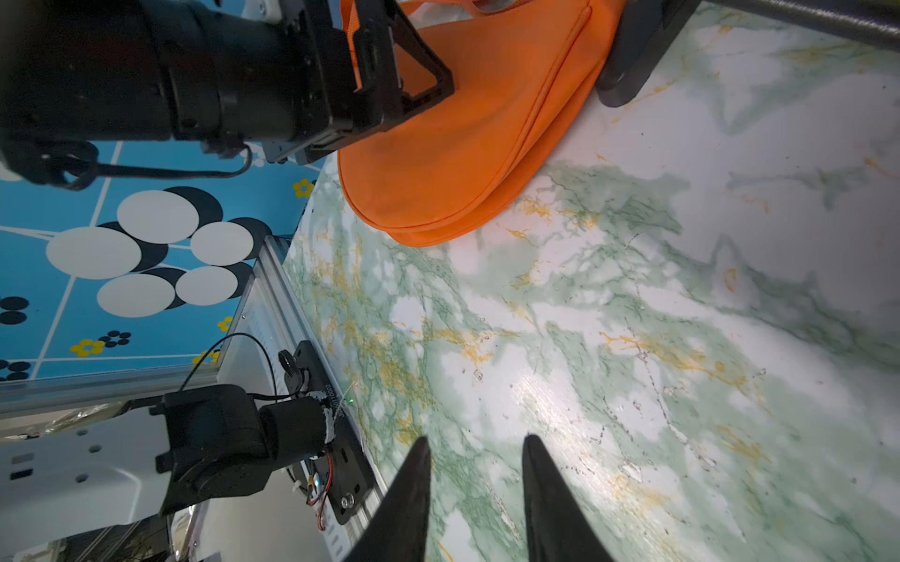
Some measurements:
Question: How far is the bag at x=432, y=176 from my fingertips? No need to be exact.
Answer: 192 mm

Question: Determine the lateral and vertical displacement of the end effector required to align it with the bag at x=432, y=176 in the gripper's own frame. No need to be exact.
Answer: 29 mm left, 43 mm up

